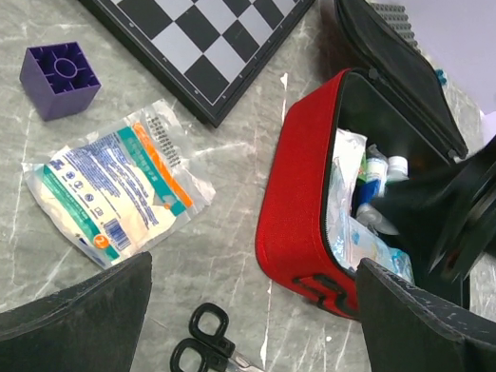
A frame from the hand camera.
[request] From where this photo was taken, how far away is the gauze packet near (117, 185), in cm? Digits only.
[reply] 27.4
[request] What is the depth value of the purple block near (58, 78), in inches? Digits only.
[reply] 9.2
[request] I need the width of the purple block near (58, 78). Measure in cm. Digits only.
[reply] 4.8
